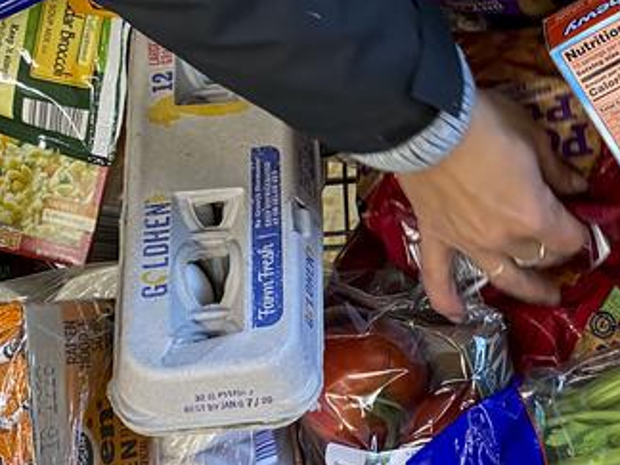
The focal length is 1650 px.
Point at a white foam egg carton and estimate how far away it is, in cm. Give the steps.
Position in the image: (213, 257)
Endpoints: (198, 73), (228, 425)
Size in the image = sqrt((228 - 198)**2 + (425 - 73)**2) = 353 px
Actual size ~ 18.5 cm
Distance = focal length * actual size / size in the image = 1650 * 18.5 / 353 = 86.5 cm
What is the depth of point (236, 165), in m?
0.880
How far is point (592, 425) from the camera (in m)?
0.898
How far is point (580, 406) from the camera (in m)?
0.902
